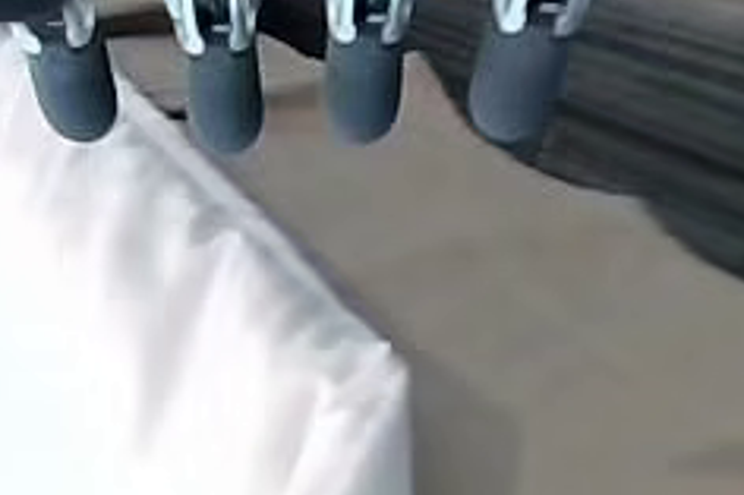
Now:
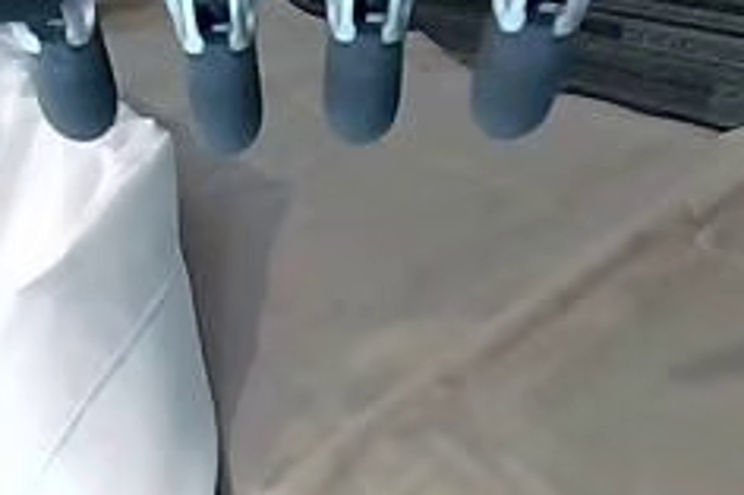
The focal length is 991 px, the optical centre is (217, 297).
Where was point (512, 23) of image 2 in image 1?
on the gripper
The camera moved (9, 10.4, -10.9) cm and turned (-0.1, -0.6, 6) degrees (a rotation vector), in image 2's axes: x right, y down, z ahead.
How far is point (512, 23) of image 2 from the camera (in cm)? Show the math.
Match in image 1: it moves with the camera, so can't triangulate
Depth ~ 14.1 cm
